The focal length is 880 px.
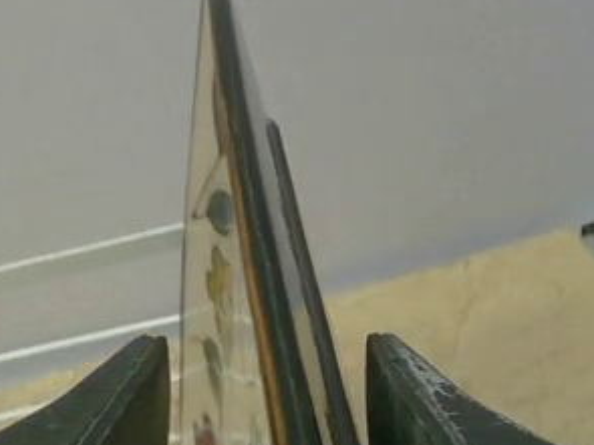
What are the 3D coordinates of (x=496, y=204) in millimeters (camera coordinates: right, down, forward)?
(106, -11, 473)

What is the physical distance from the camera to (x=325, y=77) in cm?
40.6

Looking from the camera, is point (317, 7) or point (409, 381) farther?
point (317, 7)

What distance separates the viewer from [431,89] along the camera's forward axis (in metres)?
0.422

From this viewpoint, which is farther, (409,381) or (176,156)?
(176,156)

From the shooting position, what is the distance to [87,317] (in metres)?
0.455

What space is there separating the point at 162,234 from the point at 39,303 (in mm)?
72

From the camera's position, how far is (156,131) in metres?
0.403

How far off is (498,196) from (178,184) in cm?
17.2

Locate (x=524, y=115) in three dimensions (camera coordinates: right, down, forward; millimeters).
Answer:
(115, -55, 443)

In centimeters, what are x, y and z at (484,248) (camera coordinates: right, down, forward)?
(10.2, 1.3, 48.5)

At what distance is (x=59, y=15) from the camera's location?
0.361 metres

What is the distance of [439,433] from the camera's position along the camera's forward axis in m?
0.096

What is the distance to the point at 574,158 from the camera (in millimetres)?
467

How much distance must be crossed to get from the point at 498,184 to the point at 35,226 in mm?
238

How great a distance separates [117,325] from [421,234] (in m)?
0.167

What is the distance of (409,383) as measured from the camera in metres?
0.115

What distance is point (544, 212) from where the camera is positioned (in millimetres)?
484

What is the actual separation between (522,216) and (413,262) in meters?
0.065

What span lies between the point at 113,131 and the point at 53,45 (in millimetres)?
50
